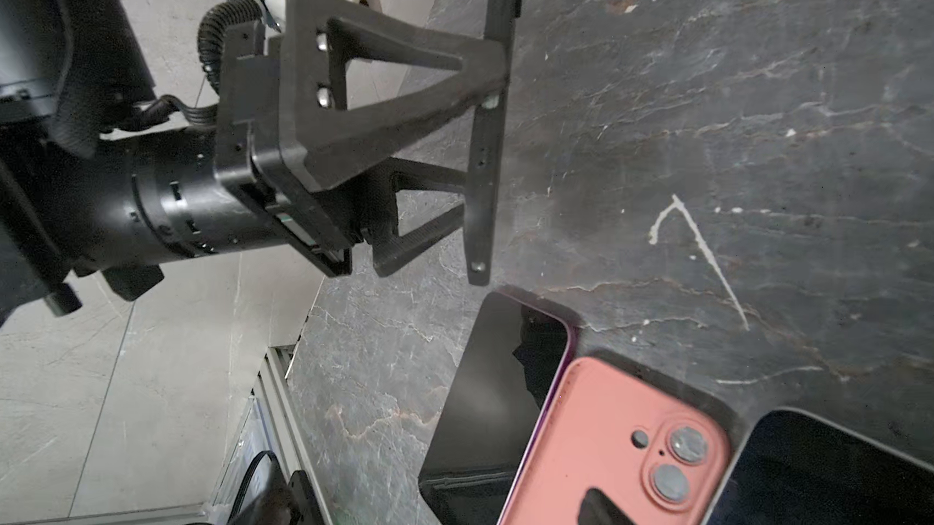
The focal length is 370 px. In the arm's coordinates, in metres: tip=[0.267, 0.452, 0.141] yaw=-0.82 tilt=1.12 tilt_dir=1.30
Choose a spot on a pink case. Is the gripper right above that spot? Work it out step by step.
Pink case: pixel (573, 477)
Spot straight below the gripper: (622, 484)
Offset right in the picture ≈ -0.024 m
Offset up in the picture ≈ 0.002 m
Picture right, in the arm's axes = (cos(yaw), sin(yaw)) = (cos(-0.82), sin(-0.82)) = (0.682, -0.731)
Picture up, in the arm's axes = (-sin(yaw), cos(yaw)) = (0.731, 0.682)
Move = offset right × picture right + offset up × picture up = -0.024 × (0.682, -0.731) + 0.002 × (0.731, 0.682) = (-0.015, 0.019) m
Target = tip + move = (0.267, 0.452) + (-0.015, 0.019) = (0.252, 0.471) m
Distance to move = √((-0.015)² + 0.019²) = 0.024 m
Lined up (within 0.02 m)? 0.024 ≥ 0.02, so no
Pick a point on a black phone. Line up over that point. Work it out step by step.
Black phone: pixel (493, 398)
Spot straight below the gripper: (622, 484)
Offset right in the picture ≈ -0.071 m
Offset up in the picture ≈ 0.044 m
Picture right, in the arm's axes = (cos(yaw), sin(yaw)) = (cos(-0.82), sin(-0.82)) = (0.682, -0.731)
Picture up, in the arm's axes = (-sin(yaw), cos(yaw)) = (0.731, 0.682)
Move = offset right × picture right + offset up × picture up = -0.071 × (0.682, -0.731) + 0.044 × (0.731, 0.682) = (-0.016, 0.082) m
Target = tip + move = (0.267, 0.452) + (-0.016, 0.082) = (0.251, 0.534) m
Distance to move = √((-0.016)² + 0.082²) = 0.084 m
Already lined up (within 0.02 m)? 0.084 ≥ 0.02, so no
